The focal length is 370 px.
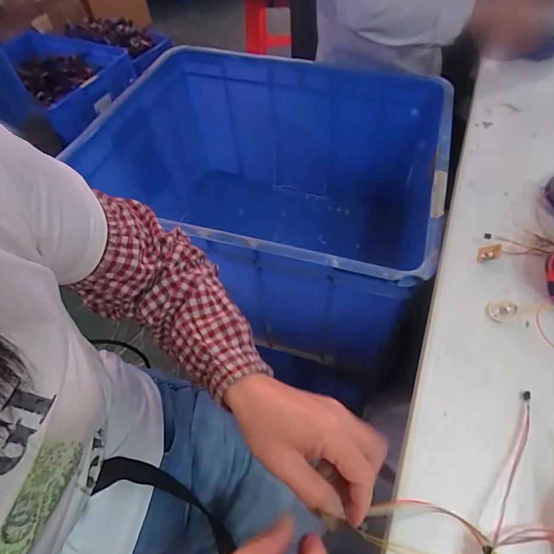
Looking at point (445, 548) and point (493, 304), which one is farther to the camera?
point (493, 304)

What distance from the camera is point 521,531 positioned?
279 millimetres

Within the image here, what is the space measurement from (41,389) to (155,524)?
20.2 centimetres

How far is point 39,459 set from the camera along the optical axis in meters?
0.251

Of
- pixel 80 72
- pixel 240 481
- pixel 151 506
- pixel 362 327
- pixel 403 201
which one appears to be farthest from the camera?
pixel 80 72

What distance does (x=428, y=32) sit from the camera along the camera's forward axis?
607 millimetres

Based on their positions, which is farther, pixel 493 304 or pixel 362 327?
pixel 362 327

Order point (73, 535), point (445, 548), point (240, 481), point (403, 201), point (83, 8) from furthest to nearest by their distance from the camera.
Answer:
point (83, 8) → point (403, 201) → point (240, 481) → point (73, 535) → point (445, 548)

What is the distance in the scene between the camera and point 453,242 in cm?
44.1

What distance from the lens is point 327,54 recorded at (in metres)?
0.877

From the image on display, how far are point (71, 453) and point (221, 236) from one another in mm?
284

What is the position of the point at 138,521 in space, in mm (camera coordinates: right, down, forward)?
(-123, 218, 345)

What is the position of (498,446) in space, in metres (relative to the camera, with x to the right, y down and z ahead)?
(0.190, 0.145, 0.315)

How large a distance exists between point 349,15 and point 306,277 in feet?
1.678

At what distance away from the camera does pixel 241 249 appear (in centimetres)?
48.2

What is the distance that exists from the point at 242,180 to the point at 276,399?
769 millimetres

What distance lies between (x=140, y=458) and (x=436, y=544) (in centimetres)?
26.7

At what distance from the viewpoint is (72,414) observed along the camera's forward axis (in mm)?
266

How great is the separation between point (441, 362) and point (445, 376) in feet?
0.044

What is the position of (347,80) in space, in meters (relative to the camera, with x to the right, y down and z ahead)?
(0.137, -0.380, 0.694)

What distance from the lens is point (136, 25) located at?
1690 mm

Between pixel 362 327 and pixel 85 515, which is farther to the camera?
pixel 362 327

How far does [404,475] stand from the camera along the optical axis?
0.305m
